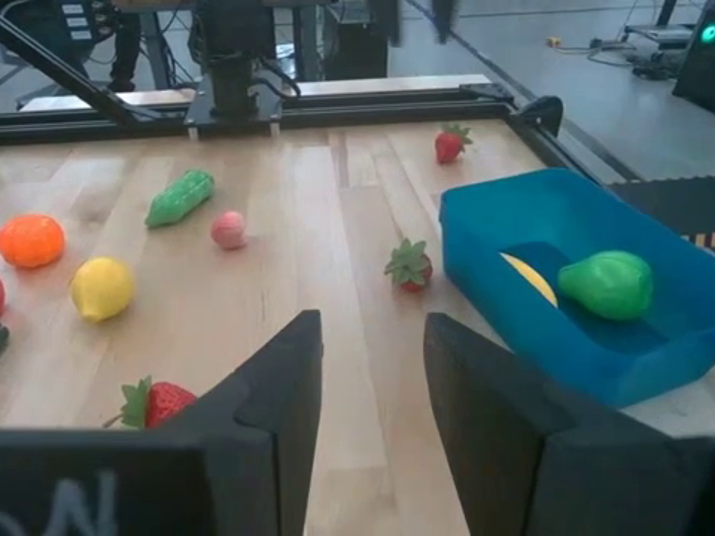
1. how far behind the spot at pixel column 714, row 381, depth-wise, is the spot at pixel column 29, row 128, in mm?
291
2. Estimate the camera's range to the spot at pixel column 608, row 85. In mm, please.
3317
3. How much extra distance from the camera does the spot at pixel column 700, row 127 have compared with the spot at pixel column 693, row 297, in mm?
2435
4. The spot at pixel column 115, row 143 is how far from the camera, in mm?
620
